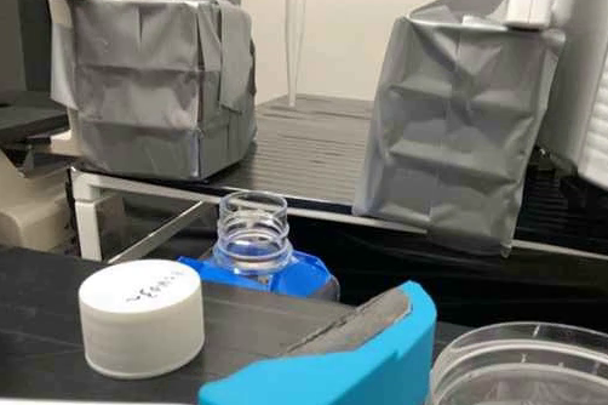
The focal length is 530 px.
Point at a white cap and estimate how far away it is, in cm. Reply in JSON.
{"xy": [141, 318], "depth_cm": 15.9}
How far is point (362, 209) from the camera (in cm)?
31.2
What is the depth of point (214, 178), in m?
0.374
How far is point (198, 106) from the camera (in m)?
0.336
